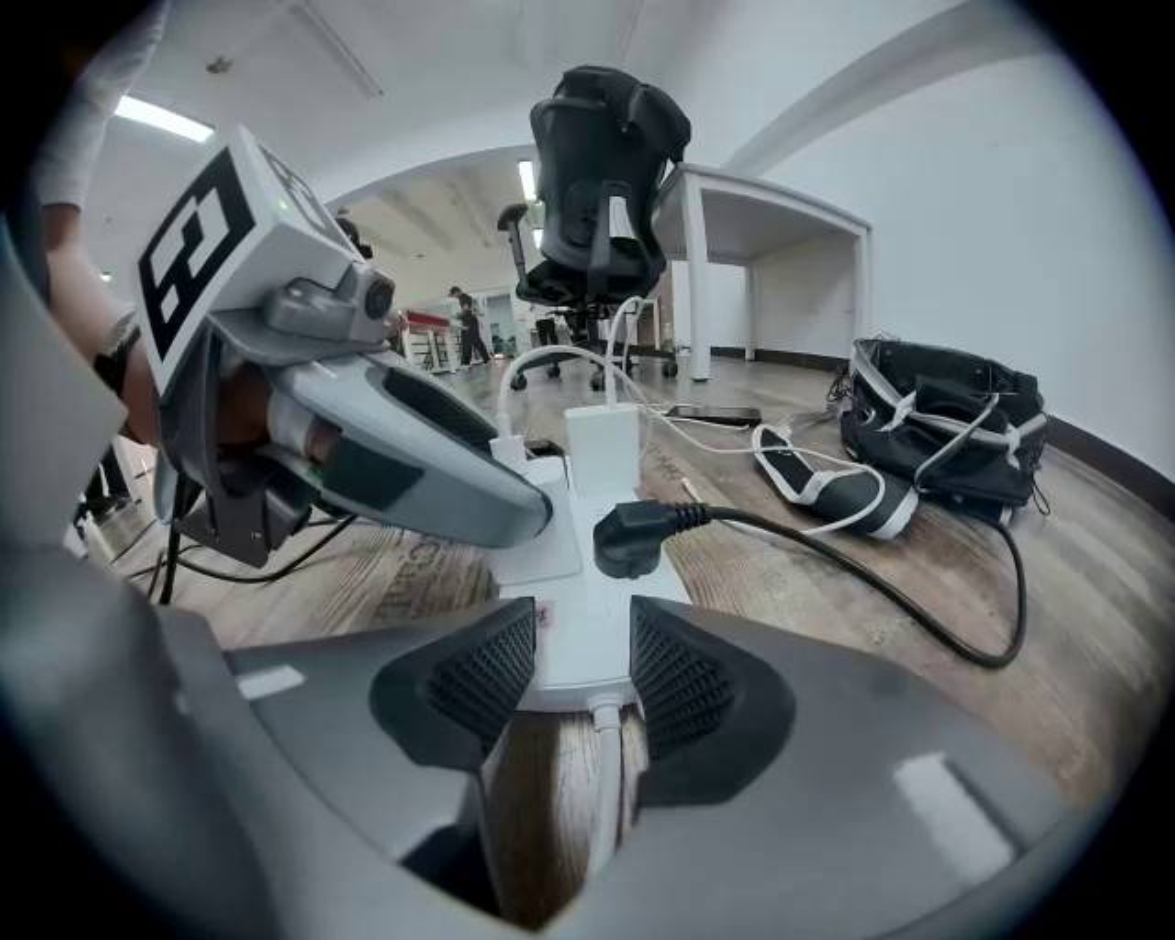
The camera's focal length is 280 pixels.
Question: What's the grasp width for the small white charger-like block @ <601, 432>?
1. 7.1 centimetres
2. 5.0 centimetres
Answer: 2

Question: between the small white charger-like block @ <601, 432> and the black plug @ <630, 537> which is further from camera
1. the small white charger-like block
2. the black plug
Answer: 1

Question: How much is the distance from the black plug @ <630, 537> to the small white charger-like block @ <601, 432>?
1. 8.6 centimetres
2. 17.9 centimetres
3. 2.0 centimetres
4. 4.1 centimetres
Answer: 1

